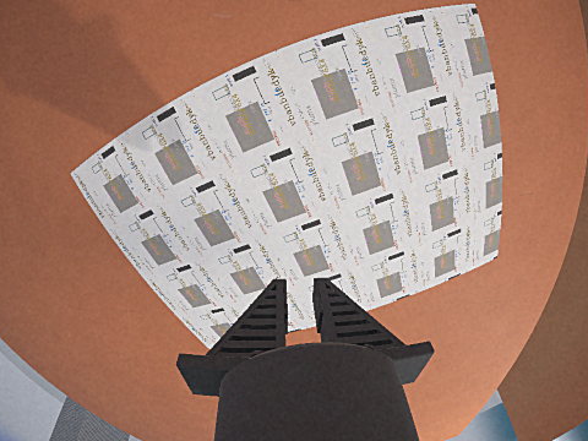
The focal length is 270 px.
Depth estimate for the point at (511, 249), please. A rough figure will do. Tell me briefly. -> Maybe 202 millimeters.
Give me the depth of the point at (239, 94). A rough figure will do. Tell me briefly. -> 136 millimeters, roughly.
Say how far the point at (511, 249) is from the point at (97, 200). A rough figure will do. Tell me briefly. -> Just about 355 millimeters.
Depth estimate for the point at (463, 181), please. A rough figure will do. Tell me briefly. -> Somewhere near 166 millimeters.
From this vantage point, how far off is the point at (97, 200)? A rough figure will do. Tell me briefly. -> That's 163 millimeters.
